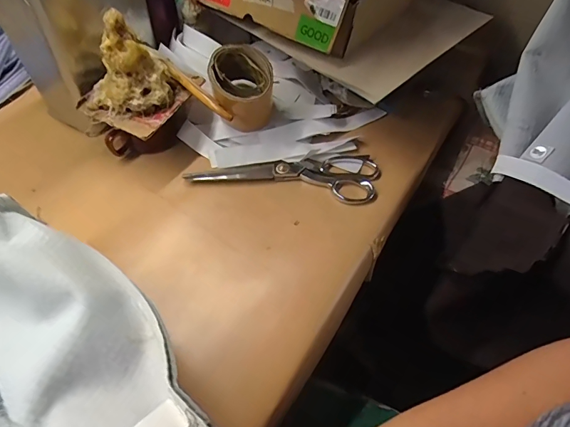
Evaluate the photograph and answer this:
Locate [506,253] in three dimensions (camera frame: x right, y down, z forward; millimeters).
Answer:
(244, 44, 440)

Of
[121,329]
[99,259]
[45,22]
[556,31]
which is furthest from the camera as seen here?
[556,31]

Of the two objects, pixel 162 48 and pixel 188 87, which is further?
pixel 162 48

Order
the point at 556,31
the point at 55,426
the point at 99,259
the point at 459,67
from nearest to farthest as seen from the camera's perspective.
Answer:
the point at 55,426, the point at 99,259, the point at 556,31, the point at 459,67

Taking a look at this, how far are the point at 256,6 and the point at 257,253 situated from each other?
0.318 meters

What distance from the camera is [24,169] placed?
1.720 ft

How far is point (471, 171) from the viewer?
58.4cm

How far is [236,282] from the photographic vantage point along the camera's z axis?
423mm

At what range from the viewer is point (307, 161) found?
0.517 metres

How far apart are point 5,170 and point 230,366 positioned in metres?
0.402

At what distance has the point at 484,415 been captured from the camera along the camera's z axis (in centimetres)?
26.2

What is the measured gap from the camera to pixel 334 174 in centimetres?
50.7

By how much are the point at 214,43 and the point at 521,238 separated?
0.471 m

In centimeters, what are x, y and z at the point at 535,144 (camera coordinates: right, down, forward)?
(29.2, -8.1, 46.5)

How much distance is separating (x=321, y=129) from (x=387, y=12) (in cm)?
26.9

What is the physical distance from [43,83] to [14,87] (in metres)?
0.118

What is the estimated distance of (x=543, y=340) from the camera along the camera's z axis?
0.459 metres

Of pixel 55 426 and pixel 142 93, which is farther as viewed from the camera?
pixel 142 93

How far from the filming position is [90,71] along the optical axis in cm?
51.0

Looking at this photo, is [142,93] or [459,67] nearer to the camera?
[142,93]

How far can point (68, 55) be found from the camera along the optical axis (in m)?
0.476

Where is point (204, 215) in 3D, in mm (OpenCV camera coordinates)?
(-95, 3, 474)

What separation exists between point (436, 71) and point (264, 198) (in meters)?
0.368
